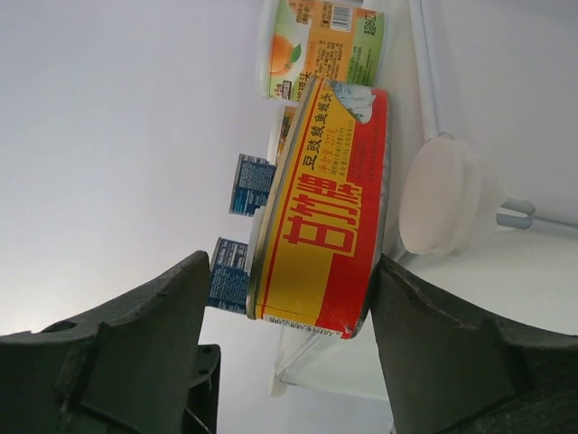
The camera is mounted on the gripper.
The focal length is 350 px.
Which one is more distant from the lens: the round corner knob or the flat oval red-and-yellow tin?
(1) the flat oval red-and-yellow tin (2) the round corner knob
(1) the flat oval red-and-yellow tin
Edge to edge, how wide is the flat oval red-and-yellow tin?
(1) 44 millimeters (2) 27 millimeters (3) 17 millimeters (4) 70 millimeters
(1) 44 millimeters
What is the direct line distance between the round corner knob at [442, 208] and the flat oval red-and-yellow tin at [321, 212]?
(1) 61 millimeters (2) 43 millimeters (3) 86 millimeters (4) 121 millimeters
(2) 43 millimeters
